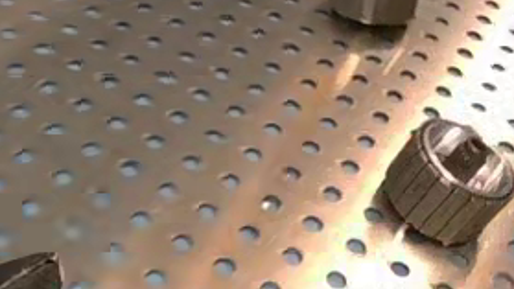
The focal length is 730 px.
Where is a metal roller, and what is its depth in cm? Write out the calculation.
Position in the image: (446, 181)
Endpoints: (405, 145), (489, 219)
Apparent size = sqrt((489 - 405)**2 + (219 - 145)**2) = 112 px
True size ~ 3.5 cm
Distance = focal length * true size / apparent size = 730 * 3.5 / 112 = 22.8 cm
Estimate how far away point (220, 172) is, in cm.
24.5
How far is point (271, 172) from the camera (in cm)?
24.8
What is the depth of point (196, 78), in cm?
27.4
